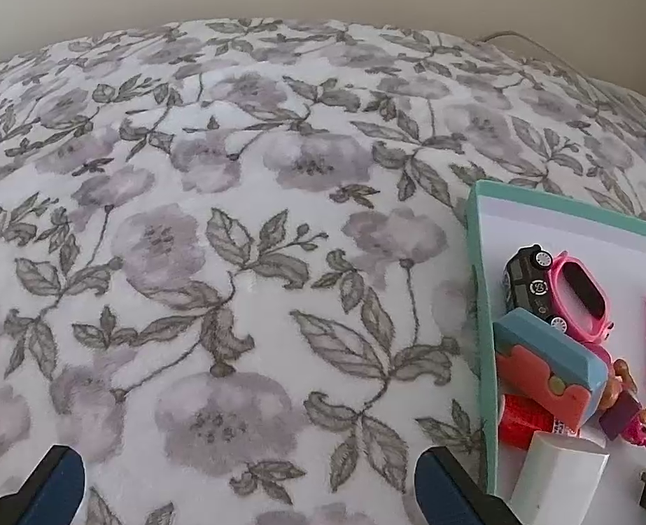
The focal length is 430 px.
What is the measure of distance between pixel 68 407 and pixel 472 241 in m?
0.271

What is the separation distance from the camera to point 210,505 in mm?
184

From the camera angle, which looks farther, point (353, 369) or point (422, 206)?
point (422, 206)

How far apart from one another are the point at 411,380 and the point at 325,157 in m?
0.175

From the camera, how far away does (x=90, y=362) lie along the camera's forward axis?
0.225 m

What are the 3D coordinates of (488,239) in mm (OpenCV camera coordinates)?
(117, -19, 287)

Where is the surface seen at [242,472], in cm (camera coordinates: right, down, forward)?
(-3.8, 10.5, 19.5)

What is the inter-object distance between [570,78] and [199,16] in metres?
0.494

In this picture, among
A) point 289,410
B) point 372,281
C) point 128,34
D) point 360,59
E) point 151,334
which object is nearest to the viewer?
point 289,410

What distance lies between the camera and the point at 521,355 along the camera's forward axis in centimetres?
20.3

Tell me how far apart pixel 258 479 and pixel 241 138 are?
247 millimetres

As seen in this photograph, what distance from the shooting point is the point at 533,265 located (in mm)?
238

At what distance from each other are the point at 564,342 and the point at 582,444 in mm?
53

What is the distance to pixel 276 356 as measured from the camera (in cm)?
23.4

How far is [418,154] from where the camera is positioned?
0.321m

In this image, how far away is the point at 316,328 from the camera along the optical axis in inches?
9.65

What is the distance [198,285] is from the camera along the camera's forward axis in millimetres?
258

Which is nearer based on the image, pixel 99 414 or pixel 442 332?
pixel 99 414

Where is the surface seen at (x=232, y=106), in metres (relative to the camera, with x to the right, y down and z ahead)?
(-0.074, -0.140, 0.360)

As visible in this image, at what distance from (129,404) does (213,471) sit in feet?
0.204

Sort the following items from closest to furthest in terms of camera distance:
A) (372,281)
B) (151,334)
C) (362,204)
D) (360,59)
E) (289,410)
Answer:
1. (289,410)
2. (151,334)
3. (372,281)
4. (362,204)
5. (360,59)

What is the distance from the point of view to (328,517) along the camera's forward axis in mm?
185

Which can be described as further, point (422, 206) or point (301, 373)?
point (422, 206)
